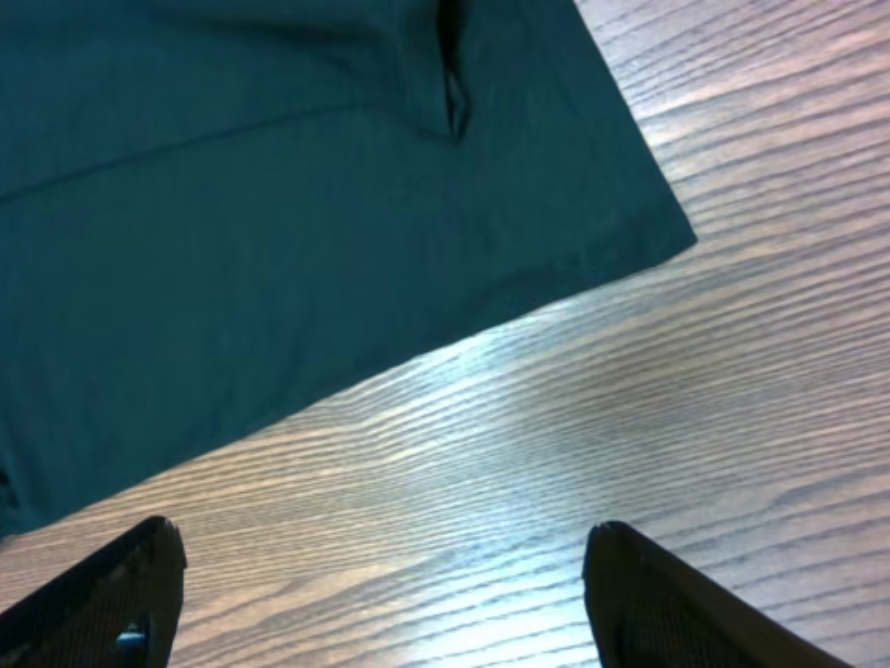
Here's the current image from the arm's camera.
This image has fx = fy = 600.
Prompt: How far must the end effector travel sideways and vertically to aim directly at the dark fabric near (162,206), in millimeters?
Response: 116 mm left, 0 mm up.

Prompt: The dark fabric near (162,206) — how far ahead of the fingertips along the approach axis, in millimeters?
Response: Roughly 239 mm.

